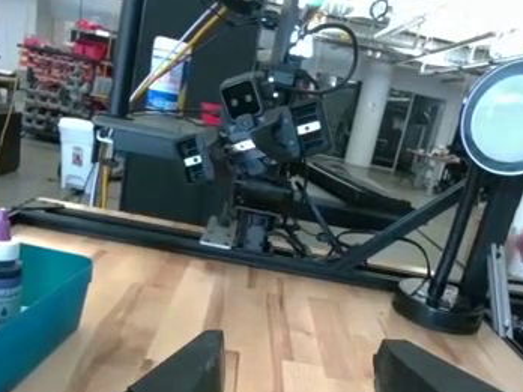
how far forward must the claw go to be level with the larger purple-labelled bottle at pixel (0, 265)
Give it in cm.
approximately 23.7 cm
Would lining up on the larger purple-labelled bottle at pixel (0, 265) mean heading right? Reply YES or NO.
NO
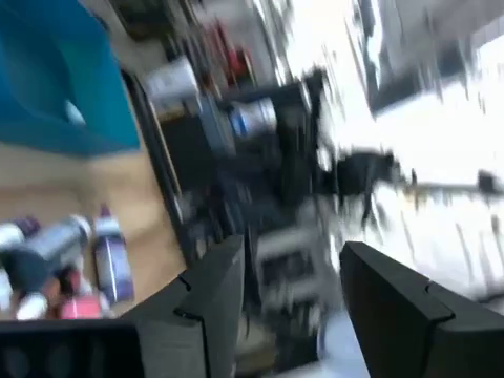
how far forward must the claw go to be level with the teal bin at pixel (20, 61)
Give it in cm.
approximately 30.5 cm
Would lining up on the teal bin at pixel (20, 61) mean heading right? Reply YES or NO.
NO
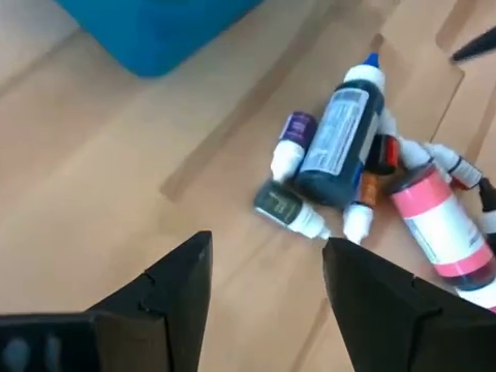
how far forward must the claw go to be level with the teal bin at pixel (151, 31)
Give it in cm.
approximately 7.3 cm
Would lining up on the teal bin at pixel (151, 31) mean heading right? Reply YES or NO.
NO
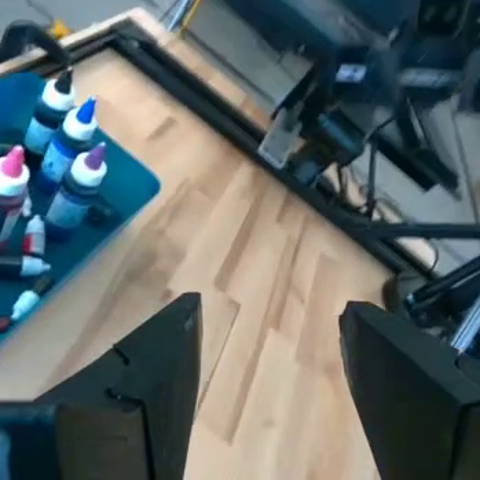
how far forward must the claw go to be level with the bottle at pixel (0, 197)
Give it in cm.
approximately 22.8 cm
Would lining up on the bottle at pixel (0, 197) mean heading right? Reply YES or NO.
NO
